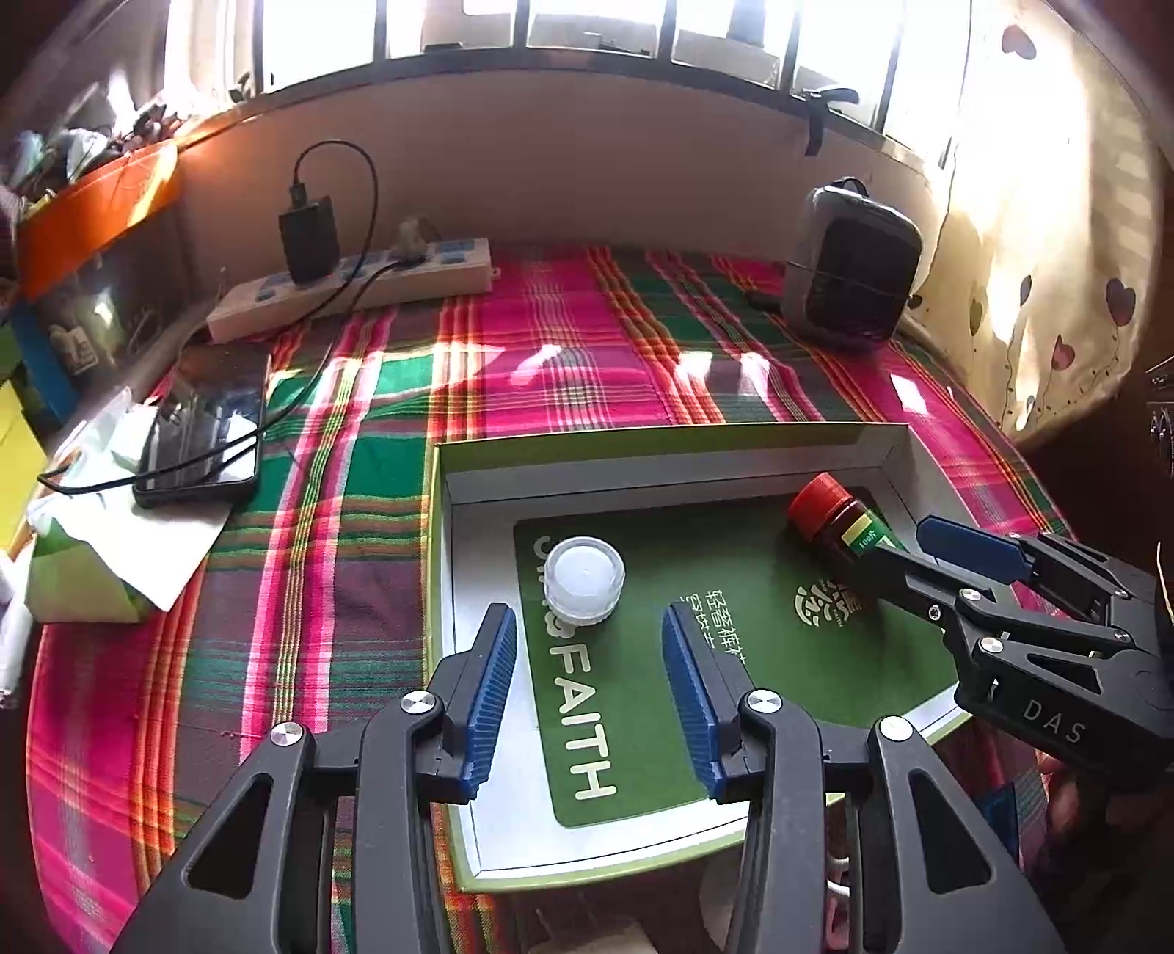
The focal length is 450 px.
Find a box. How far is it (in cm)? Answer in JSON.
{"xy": [661, 441], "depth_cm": 18.3}
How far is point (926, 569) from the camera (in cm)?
12.0
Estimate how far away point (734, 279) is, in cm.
40.2
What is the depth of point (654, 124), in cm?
33.3
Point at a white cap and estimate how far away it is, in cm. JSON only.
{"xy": [585, 580], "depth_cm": 15.0}
